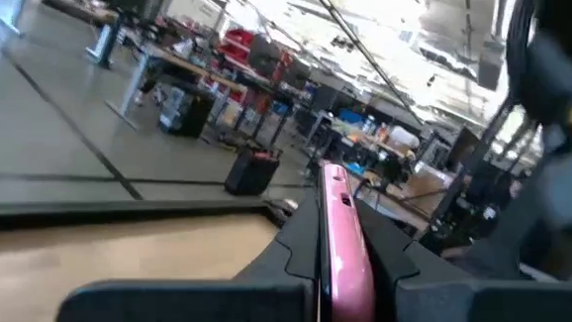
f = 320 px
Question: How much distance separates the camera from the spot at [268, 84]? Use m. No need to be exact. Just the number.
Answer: 4.4

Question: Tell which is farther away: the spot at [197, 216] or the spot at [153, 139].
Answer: spot at [153, 139]

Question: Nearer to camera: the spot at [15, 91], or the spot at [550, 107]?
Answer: spot at [550, 107]

